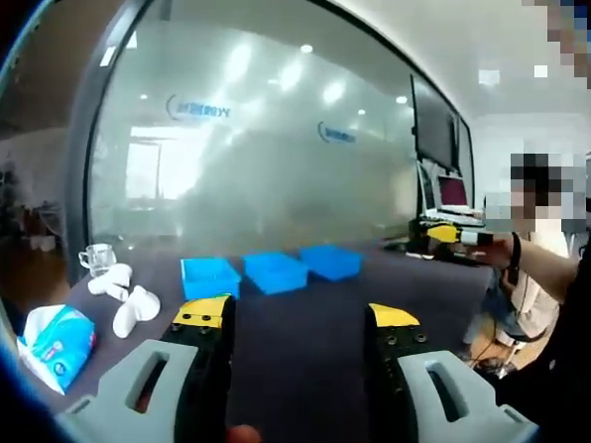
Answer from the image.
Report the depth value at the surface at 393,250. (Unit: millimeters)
837 millimeters.
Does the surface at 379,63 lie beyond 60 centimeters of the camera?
Yes.
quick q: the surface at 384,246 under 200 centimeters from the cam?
Yes.
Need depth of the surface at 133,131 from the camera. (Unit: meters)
0.500 meters.
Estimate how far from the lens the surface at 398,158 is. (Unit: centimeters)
123.0 centimeters.
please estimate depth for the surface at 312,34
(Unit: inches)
31.0 inches.
